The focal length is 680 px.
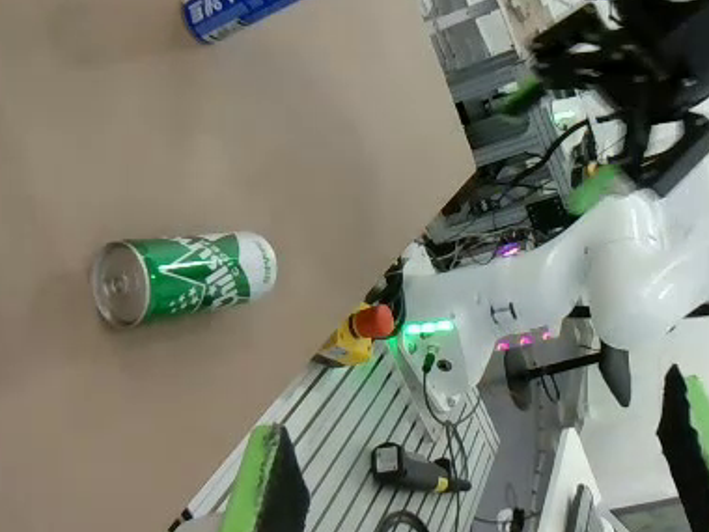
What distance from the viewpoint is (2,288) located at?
0.35 m

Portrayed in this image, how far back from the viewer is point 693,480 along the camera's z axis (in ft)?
0.36

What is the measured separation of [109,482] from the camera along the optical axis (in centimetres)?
37.5

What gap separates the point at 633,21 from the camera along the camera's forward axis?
37.1 cm

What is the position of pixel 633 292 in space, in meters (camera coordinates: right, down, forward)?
(0.342, 0.035, 0.786)

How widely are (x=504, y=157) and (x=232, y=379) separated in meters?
2.32

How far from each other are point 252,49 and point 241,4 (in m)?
0.10

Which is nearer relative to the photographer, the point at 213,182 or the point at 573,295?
the point at 213,182

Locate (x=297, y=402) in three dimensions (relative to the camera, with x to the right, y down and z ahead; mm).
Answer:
(-68, 157, 775)

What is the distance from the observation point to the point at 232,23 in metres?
0.52

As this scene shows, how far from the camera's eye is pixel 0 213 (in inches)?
13.96

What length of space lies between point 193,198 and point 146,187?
0.05 meters

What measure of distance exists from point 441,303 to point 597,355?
105.04 inches

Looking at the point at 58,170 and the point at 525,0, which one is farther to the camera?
the point at 525,0

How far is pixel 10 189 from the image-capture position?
1.192ft

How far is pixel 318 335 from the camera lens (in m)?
0.60

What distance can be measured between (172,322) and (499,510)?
2948mm

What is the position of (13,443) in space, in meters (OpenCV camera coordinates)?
(-0.187, 0.096, 0.329)

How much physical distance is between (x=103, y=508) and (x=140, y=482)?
34mm

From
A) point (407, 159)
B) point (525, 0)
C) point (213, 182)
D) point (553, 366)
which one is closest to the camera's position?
point (213, 182)

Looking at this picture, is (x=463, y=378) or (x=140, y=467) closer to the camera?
(x=140, y=467)

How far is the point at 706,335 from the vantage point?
161.28 inches

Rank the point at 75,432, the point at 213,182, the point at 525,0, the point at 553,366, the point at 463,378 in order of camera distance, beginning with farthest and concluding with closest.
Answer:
the point at 553,366 > the point at 525,0 > the point at 463,378 > the point at 213,182 > the point at 75,432
